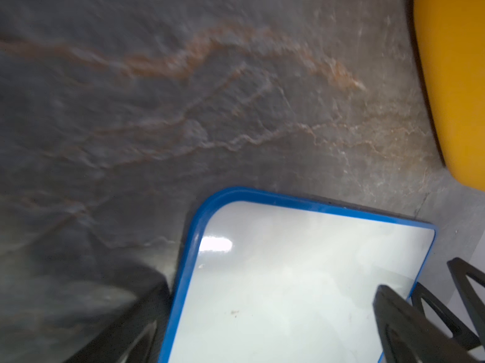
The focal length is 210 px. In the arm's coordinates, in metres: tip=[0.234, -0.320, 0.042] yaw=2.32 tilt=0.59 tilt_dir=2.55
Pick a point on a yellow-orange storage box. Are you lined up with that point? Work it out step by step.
Yellow-orange storage box: pixel (481, 93)
Spot straight below the gripper: (242, 266)
Error right in the picture ≈ 0.138 m
Error up in the picture ≈ 0.084 m
Picture right, in the arm's axes = (cos(yaw), sin(yaw)) = (cos(2.32), sin(2.32)) = (-0.681, 0.732)
Picture up, in the arm's axes = (-sin(yaw), cos(yaw)) = (-0.732, -0.681)
Move = error right × picture right + error up × picture up = 0.138 × (-0.681, 0.732) + 0.084 × (-0.732, -0.681) = (-0.155, 0.044) m
Target = tip + move = (0.234, -0.320) + (-0.155, 0.044) = (0.079, -0.276) m
Length of the move = √((-0.155)² + 0.044²) = 0.161 m
Lined up (within 0.02 m)? 0.161 ≥ 0.02, so no
